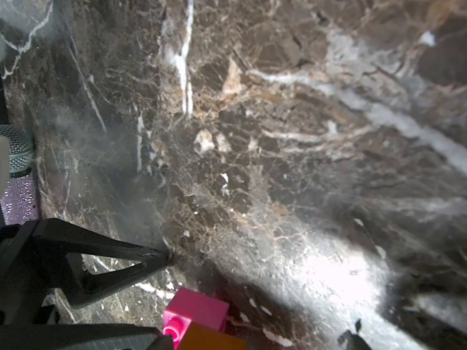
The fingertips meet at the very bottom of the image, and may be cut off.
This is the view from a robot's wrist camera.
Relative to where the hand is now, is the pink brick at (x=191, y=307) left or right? left
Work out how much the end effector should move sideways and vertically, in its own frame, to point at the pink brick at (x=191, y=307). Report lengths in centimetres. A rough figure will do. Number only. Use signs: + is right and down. [-4, 4]
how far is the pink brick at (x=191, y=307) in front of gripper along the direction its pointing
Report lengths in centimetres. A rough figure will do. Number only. 5
